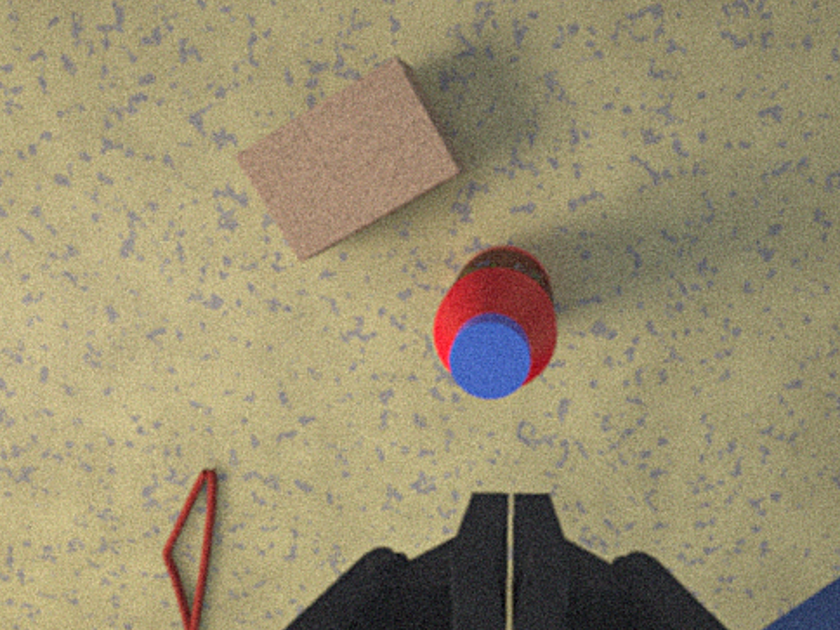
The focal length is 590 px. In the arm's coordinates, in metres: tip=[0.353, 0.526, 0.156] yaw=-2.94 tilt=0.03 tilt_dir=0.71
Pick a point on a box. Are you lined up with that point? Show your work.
Box: at (351, 160)
Going straight down, the gripper lands at: (519, 372)
Error right in the image ≈ -0.084 m
Error up in the image ≈ 0.075 m
Image right, in the arm's axes = (cos(yaw), sin(yaw)) = (cos(-2.94), sin(-2.94)) = (-0.980, -0.200)
Image up, in the arm's axes = (-sin(yaw), cos(yaw)) = (0.200, -0.980)
Move = error right × image right + error up × image up = -0.084 × (-0.980, -0.200) + 0.075 × (0.200, -0.980) = (0.097, -0.057) m
New position = tip + move = (0.353, 0.526) + (0.097, -0.057) = (0.450, 0.469) m
Length of the move = √(0.097² + (-0.057)²) = 0.113 m
Lined up (within 0.02 m)? 0.113 ≥ 0.02, so no
